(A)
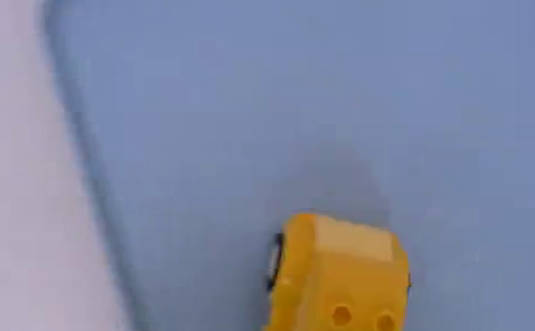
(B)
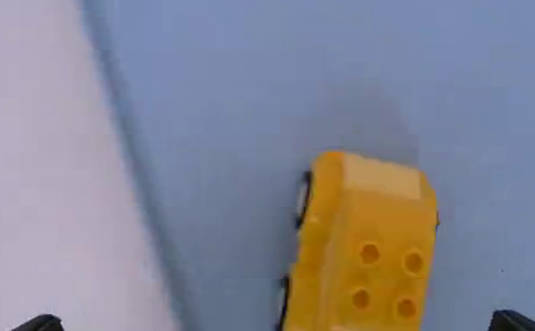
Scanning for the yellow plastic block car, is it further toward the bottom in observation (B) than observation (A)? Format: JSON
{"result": "no"}
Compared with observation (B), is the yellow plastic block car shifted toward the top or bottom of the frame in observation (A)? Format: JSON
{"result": "bottom"}
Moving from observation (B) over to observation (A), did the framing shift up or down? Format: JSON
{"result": "up"}
